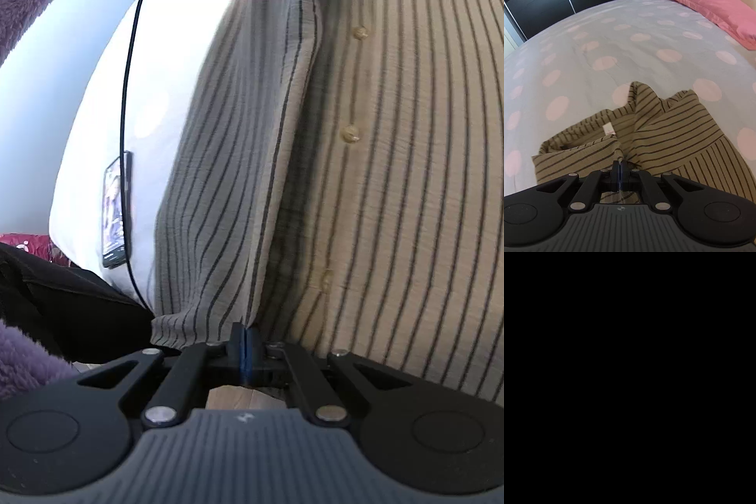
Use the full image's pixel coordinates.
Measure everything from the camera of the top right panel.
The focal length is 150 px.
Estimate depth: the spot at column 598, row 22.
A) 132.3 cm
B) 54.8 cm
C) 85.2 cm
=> B
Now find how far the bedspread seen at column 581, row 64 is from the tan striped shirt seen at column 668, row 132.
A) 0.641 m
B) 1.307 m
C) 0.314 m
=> C
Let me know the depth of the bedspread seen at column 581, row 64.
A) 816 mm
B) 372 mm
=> B
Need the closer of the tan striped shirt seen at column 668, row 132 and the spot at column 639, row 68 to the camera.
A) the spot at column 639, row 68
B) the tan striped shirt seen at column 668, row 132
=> B
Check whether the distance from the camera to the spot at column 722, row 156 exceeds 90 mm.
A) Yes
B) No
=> A
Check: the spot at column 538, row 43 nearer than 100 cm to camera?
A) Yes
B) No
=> A
